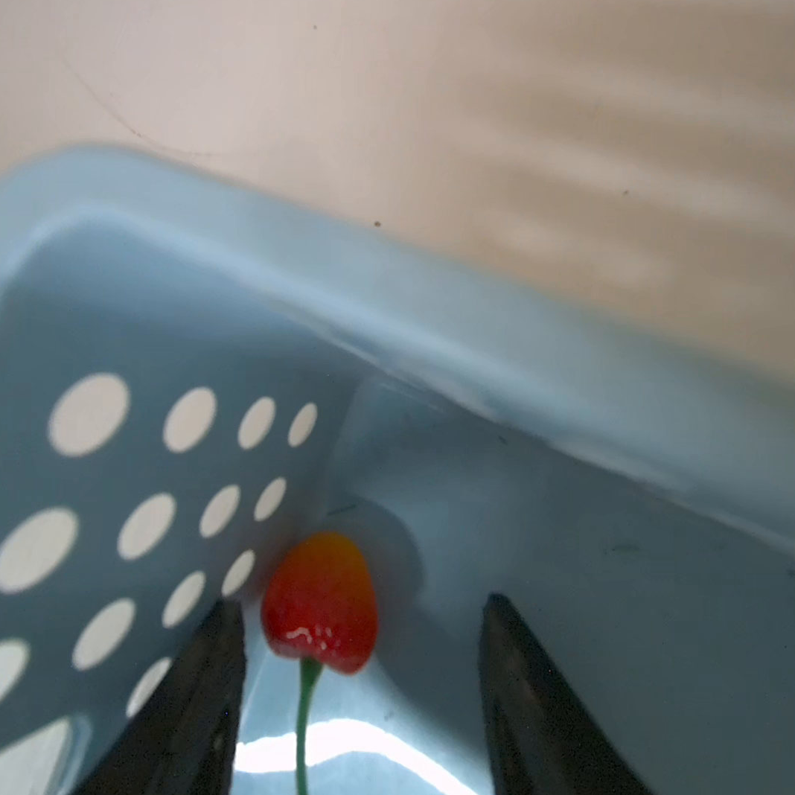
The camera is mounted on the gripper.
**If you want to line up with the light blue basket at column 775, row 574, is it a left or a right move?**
right

